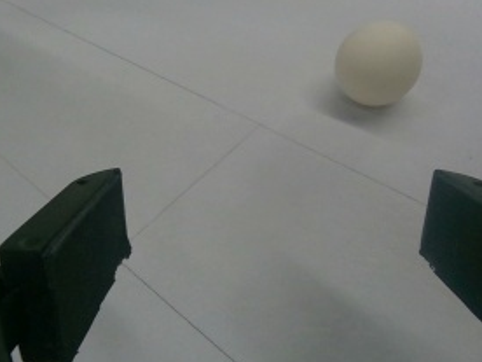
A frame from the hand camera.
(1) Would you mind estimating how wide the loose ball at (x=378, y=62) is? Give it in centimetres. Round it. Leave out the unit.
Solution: 4
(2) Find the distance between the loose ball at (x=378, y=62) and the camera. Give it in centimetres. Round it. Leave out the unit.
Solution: 17
